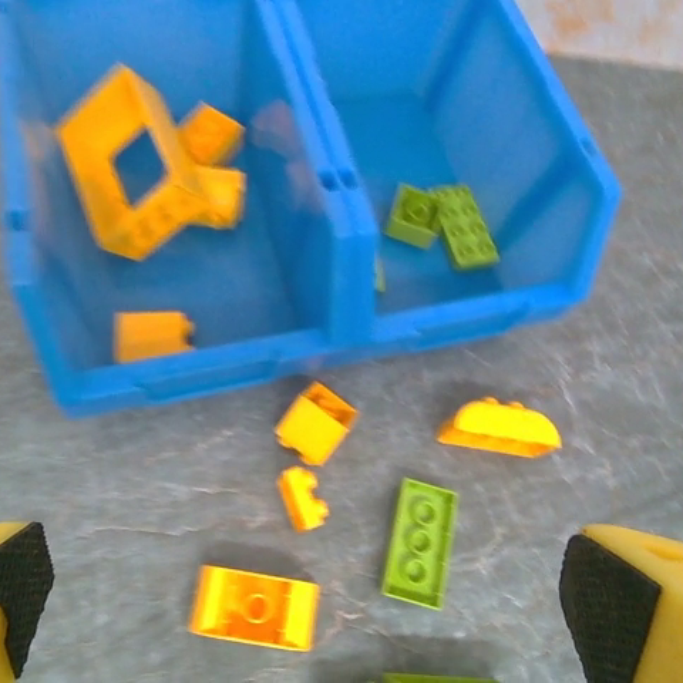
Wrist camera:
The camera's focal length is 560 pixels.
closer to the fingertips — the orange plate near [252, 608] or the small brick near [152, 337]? the orange plate
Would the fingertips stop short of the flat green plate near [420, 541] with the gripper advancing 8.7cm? yes
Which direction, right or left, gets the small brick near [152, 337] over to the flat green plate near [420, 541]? right
